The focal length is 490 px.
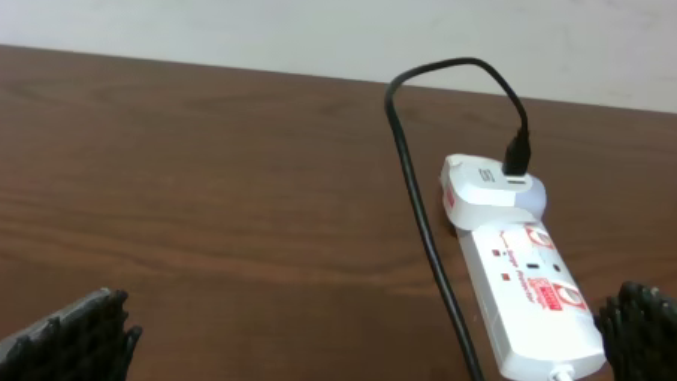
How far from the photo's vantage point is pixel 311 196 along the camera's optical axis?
396mm

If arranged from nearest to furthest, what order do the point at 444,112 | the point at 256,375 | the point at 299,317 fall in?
the point at 256,375
the point at 299,317
the point at 444,112

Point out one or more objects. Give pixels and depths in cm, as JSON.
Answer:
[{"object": "white adapter", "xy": [493, 183], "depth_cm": 34.1}]

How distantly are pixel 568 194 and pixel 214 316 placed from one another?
12.52 inches

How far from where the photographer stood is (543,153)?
0.49 metres

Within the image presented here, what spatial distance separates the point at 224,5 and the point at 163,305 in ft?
1.26

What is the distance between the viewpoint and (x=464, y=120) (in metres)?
0.53

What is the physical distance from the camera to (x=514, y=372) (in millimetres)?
266

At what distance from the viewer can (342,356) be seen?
278 mm

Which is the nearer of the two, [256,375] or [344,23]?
[256,375]

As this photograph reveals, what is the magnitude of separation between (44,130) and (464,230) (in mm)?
376

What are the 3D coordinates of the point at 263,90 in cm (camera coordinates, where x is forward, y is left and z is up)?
(55.2, 8.5, 11.5)

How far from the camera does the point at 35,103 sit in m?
0.48

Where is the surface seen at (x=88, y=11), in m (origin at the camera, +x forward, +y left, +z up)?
(0.555, 0.288, 0.208)

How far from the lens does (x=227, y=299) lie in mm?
304

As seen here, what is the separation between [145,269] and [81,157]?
5.98 inches

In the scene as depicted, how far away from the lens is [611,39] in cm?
56.7

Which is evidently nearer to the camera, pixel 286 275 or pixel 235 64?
pixel 286 275
